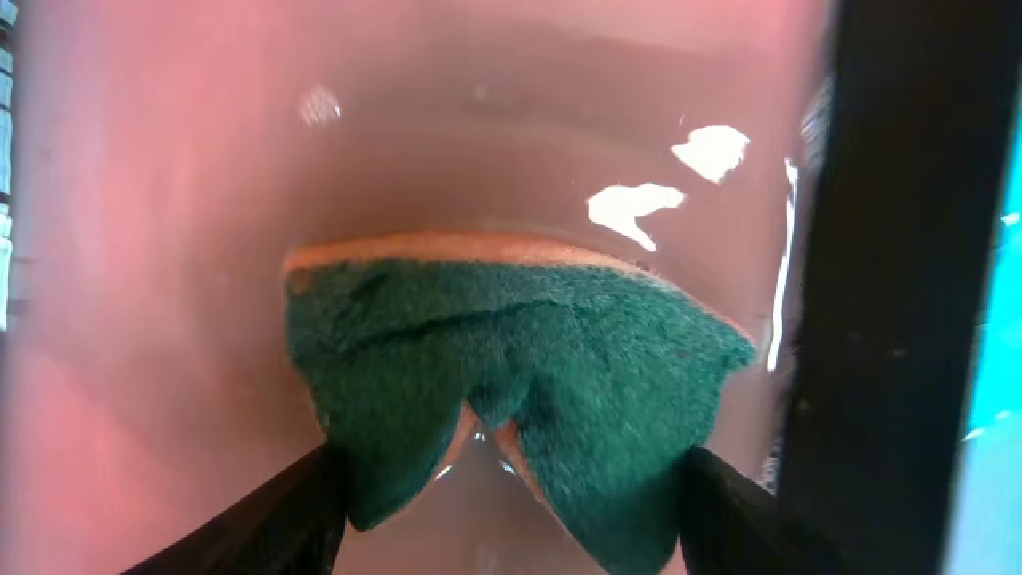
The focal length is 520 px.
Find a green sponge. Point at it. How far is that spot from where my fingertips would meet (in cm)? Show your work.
Where the fingertips would meet: pixel (507, 472), depth ≈ 9.5 cm
Green sponge: pixel (580, 352), depth ≈ 8.6 cm
Forward = object depth - fingertip depth = 8.6 - 9.5 = -0.9 cm
Right of the fingertips ≈ 1.2 cm
Down from the fingertips ≈ -2.3 cm
Straight-line distance = sqrt(forward^2 + right^2 + down^2) = sqrt((-0.9)^2 + 1.2^2 + (-2.3)^2) = 2.7 cm
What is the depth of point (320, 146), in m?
0.106
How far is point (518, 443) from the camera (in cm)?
9.0
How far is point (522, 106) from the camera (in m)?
0.107
